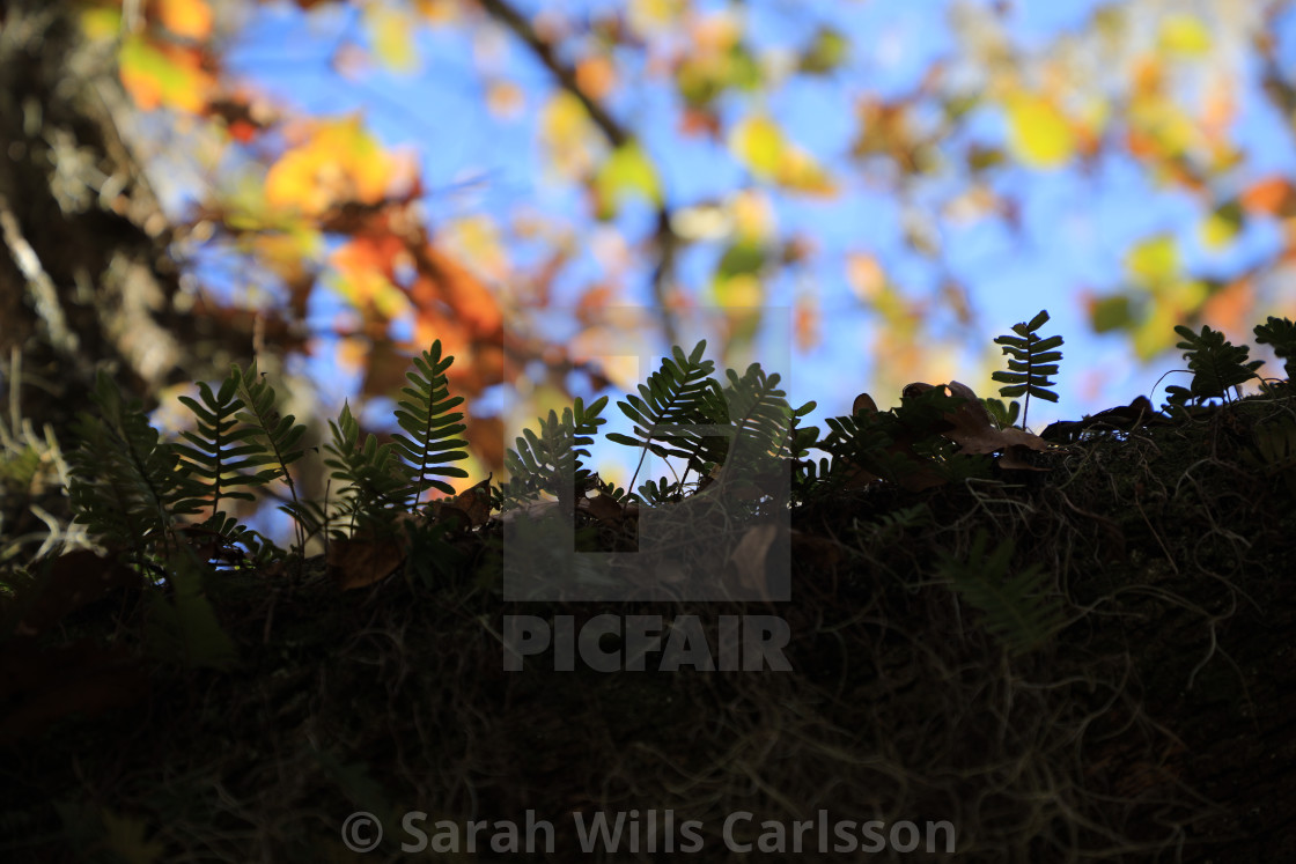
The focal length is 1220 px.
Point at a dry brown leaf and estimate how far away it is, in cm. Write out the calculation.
Location: (73, 589)
Edge pixels: (14, 630), (120, 563)
Size in pixels = sqrt((120 - 14)^2 + (630 - 563)^2) = 125 px
Real size ≈ 5.7 cm
Distance = focal length * real size / size in pixels = 1220 * 5.7 / 125 = 55.6 cm
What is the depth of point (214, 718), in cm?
53.2
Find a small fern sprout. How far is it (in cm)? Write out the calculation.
Location: (271, 438)
Edge pixels: (248, 367), (304, 548)
Size in pixels = sqrt((304 - 248)^2 + (548 - 367)^2) = 189 px
Real size ≈ 9.7 cm
Distance = focal length * real size / size in pixels = 1220 * 9.7 / 189 = 62.6 cm
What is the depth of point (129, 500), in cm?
59.8
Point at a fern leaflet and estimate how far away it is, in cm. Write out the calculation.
Location: (126, 474)
Edge pixels: (98, 374), (151, 543)
Size in pixels = sqrt((151 - 98)^2 + (543 - 374)^2) = 177 px
Real size ≈ 8.6 cm
Distance = focal length * real size / size in pixels = 1220 * 8.6 / 177 = 59.3 cm
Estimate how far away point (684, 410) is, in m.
0.640
